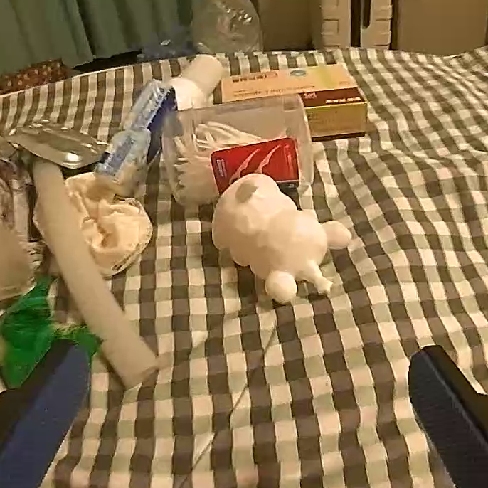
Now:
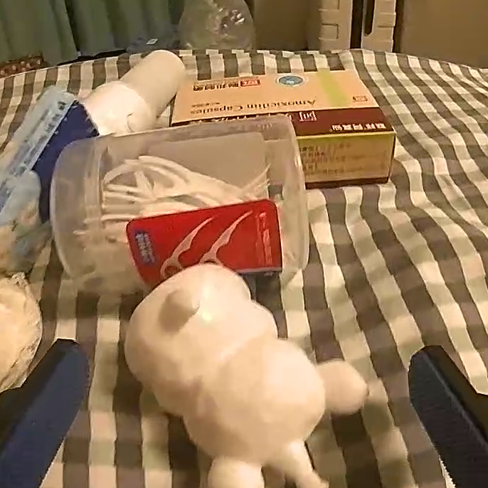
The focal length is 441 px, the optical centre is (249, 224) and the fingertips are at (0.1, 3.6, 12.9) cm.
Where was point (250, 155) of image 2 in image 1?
[275, 120]
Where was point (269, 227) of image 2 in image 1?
[291, 153]
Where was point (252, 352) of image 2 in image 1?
[285, 214]
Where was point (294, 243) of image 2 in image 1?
[305, 173]
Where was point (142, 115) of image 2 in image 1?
[199, 98]
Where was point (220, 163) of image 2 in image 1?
[257, 126]
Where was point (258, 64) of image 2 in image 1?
[274, 62]
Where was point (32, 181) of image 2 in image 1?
[147, 135]
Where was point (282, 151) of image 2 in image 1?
[296, 117]
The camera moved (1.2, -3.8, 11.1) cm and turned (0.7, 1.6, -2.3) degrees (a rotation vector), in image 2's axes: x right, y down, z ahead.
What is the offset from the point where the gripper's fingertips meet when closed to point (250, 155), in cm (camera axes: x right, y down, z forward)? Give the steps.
In image 1: (275, 120)
Lens distortion: too large to triangulate
Depth by eye ≈ 15.3 cm
Right of the camera = (x − centre x) × depth / focal length = (250 − 249) × 15.3 / 441 = 0.0 cm
Down from the camera = (y − centre y) × depth / focal length = (155 − 224) × 15.3 / 441 = -2.4 cm
Offset = (right, down, depth) − fingertips = (0.0, -2.4, 15.3) − (0.1, 3.6, 12.9) = (-0.1, -6.0, 2.4) cm
Would closing now pinch that exact spot? no
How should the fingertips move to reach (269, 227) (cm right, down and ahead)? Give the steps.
In image 1: (291, 153)
Lens distortion: small
Corrected for the turn = (291, 153) rotated by (-0.7, -1.6, 2.3) degrees = (281, 160)
Disparity in y = 160 − 227 = -67 px
Pixels from centre = 160 − 224 = -64 px
Depth = (focal length × move down − pixels from centre × move ahead) / disparity = (441 × (-3.8) − (-64) × 11.1) / (-67) = (-1675.8 − (-710.4)) / (-67) = -965.4 / (-67) = 14.4 cm
Right of the camera = (x − centre x) × depth / focal length = (269 − 249) × 14.4 / 441 = 0.7 cm
Down from the camera = (y − centre y) × depth / focal length = (227 − 224) × 14.4 / 441 = 0.1 cm
Offset = (right, down, depth) − fingertips = (0.7, 0.1, 14.4) − (0.1, 3.6, 12.9) = (0.6, -3.5, 1.5) cm
Would closing now pinch that exact spot? no
